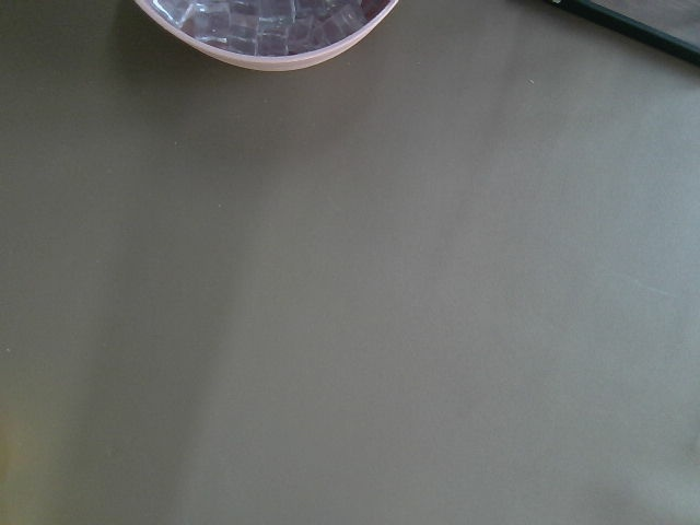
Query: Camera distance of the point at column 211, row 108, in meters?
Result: 0.386 meters
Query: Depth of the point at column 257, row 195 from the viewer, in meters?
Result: 0.391 meters
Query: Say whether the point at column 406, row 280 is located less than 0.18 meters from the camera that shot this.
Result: nope
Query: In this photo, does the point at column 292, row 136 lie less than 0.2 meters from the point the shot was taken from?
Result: nope
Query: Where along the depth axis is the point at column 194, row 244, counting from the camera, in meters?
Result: 0.389 meters
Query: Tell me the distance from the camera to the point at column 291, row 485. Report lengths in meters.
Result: 0.402 meters
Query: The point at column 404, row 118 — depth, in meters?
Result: 0.398 meters
